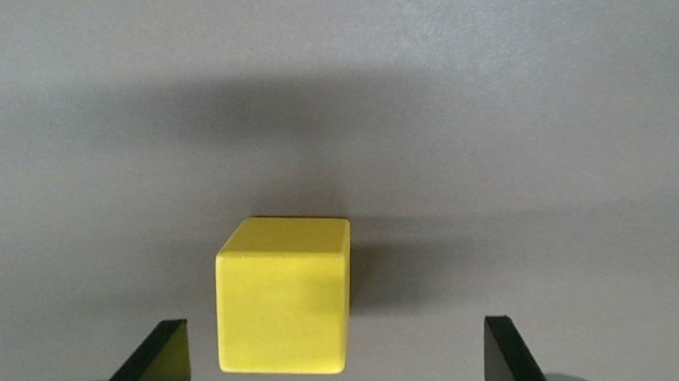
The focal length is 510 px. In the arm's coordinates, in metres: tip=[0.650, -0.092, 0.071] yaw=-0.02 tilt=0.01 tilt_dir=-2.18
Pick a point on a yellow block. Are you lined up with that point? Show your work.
Yellow block: at (281, 265)
Spot straight below the gripper: (341, 289)
Error right in the picture ≈ -0.023 m
Error up in the picture ≈ 0.010 m
Picture right, in the arm's axes = (cos(yaw), sin(yaw)) = (cos(-0.02), sin(-0.02)) = (1.000, -0.020)
Picture up, in the arm's axes = (-sin(yaw), cos(yaw)) = (0.020, 1.000)
Move = error right × picture right + error up × picture up = -0.023 × (1.000, -0.020) + 0.010 × (0.020, 1.000) = (-0.023, 0.010) m
New position = tip + move = (0.650, -0.092) + (-0.023, 0.010) = (0.627, -0.082) m
Length of the move = √((-0.023)² + 0.010²) = 0.025 m
Lined up (within 0.02 m)? 0.025 ≥ 0.02, so no
